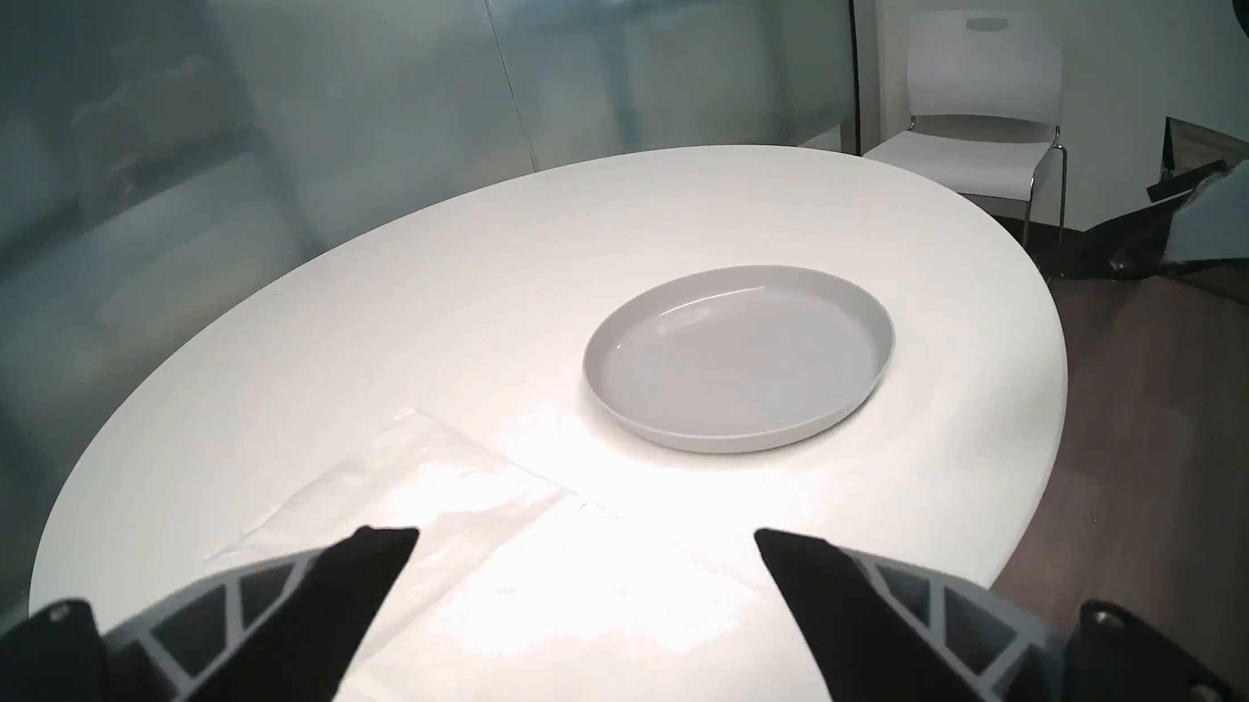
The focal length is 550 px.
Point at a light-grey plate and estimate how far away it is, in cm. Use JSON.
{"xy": [738, 357], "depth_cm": 34.5}
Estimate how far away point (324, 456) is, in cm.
37.1
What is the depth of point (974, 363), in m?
0.290
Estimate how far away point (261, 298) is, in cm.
72.1
